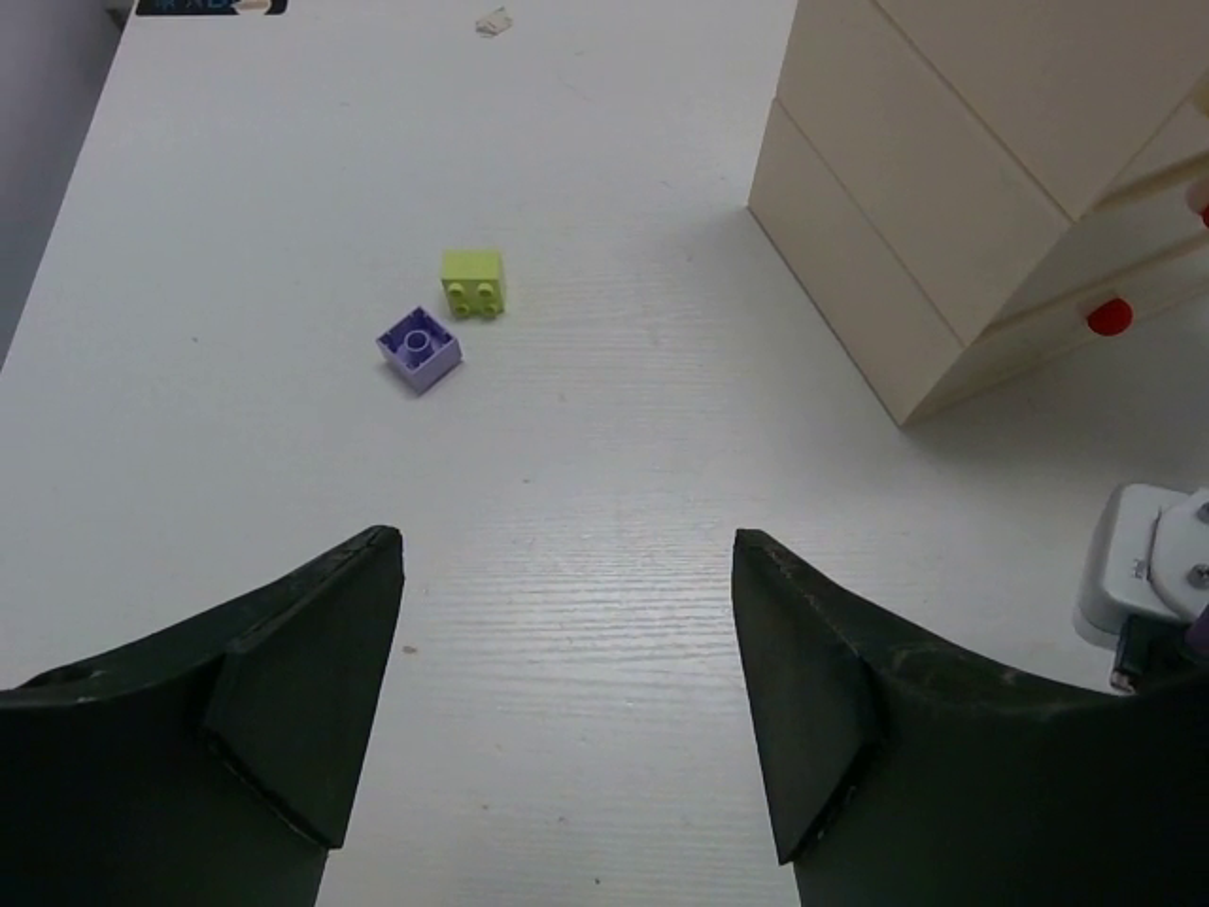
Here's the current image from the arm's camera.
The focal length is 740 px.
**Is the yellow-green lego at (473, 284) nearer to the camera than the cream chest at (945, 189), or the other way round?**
cream chest

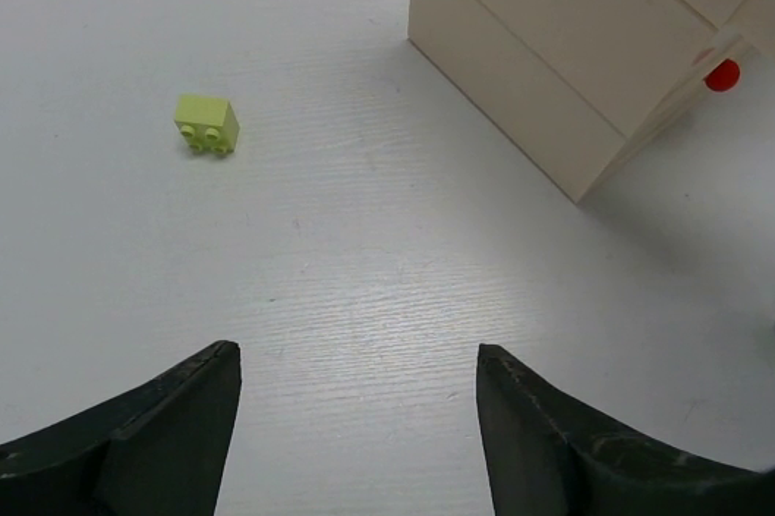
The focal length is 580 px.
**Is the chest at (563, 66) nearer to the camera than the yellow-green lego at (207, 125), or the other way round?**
chest

